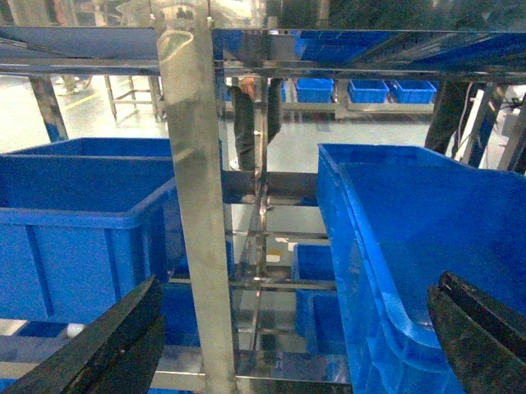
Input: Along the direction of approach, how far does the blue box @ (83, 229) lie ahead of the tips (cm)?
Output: 25.9 cm.
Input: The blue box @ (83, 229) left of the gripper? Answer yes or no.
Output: Yes.
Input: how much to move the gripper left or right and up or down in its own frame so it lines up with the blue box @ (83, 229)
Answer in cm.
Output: Left 23.6 cm and down 16.1 cm.
